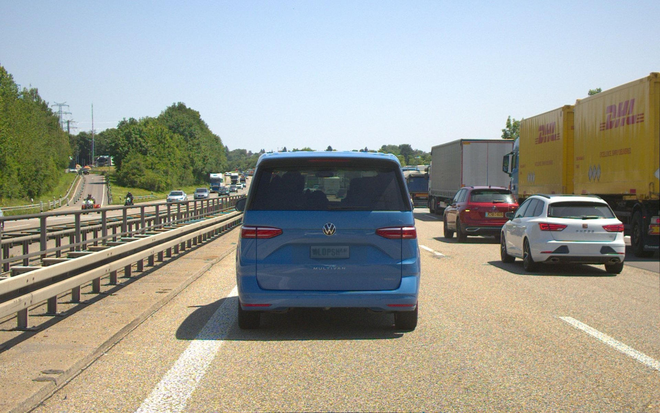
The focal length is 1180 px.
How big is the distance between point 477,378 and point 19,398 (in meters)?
3.55

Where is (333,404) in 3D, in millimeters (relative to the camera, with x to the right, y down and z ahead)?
(42, 1389, 8173)

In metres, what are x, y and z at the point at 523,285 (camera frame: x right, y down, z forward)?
(3.03, 1.28, 18.30)

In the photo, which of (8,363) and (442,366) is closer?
(8,363)

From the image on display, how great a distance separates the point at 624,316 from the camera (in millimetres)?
14005

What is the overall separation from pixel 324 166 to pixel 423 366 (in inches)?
94.2

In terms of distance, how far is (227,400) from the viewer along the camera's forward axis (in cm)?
836

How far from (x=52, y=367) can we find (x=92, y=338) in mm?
1681

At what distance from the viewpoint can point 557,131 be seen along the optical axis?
37.0 metres

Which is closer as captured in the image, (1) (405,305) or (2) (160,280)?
(1) (405,305)

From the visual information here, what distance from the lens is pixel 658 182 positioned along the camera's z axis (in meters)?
25.7

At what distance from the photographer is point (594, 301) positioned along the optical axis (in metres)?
16.0

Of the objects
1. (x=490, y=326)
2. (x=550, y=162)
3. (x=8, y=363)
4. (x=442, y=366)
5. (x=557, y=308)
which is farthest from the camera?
(x=550, y=162)

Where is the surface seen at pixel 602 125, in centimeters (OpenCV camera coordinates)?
(718, -199, 3086)

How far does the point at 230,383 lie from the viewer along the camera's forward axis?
29.7 ft

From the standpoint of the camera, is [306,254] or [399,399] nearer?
[399,399]

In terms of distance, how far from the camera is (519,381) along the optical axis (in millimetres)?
9071

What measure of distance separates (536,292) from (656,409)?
8977 mm

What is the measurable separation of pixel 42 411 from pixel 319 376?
2.38 metres

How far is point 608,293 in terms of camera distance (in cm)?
1712

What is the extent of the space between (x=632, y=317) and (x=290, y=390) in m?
6.59

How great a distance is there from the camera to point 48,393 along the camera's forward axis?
8166mm

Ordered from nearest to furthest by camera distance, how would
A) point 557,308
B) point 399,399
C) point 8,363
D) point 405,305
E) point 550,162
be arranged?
point 399,399
point 8,363
point 405,305
point 557,308
point 550,162
